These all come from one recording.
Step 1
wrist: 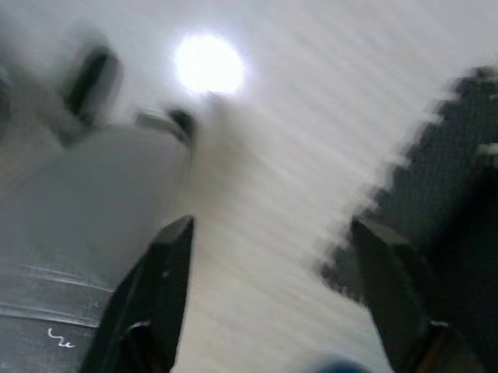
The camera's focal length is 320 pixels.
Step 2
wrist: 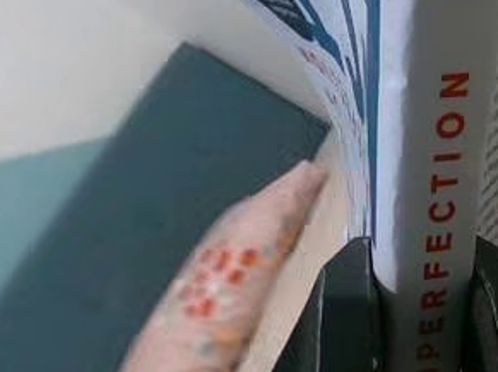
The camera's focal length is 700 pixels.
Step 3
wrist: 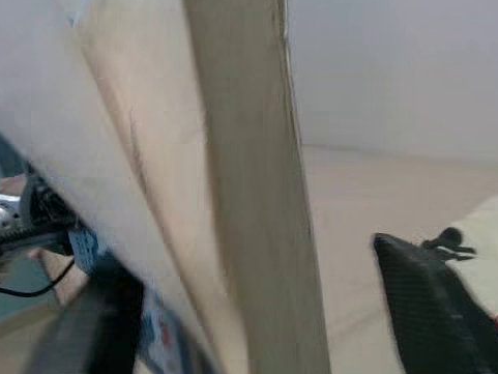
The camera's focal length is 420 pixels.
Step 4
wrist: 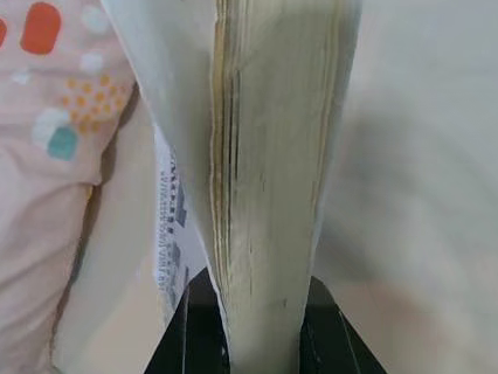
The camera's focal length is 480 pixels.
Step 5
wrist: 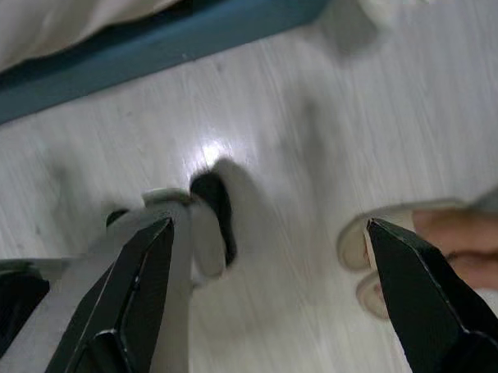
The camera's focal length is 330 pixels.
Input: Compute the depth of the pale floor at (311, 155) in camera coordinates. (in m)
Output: 0.621m
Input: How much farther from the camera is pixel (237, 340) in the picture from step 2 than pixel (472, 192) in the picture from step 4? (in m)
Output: 0.717m
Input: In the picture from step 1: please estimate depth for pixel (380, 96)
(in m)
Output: 0.635m
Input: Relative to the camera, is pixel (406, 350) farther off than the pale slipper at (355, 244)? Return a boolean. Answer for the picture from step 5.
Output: false
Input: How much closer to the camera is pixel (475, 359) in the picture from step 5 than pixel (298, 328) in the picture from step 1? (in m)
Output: 0.724m
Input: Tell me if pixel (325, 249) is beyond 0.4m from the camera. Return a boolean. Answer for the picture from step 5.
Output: true
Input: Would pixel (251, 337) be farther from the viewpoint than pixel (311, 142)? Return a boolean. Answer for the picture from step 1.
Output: true
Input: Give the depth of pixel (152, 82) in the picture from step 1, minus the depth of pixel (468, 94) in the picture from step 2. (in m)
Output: 0.490m
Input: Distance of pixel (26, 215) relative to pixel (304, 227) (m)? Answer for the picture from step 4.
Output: 0.321m
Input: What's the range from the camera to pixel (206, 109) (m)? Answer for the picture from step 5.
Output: 0.604m
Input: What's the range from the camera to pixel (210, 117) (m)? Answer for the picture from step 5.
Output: 0.606m
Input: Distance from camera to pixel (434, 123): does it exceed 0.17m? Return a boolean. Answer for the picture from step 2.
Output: false
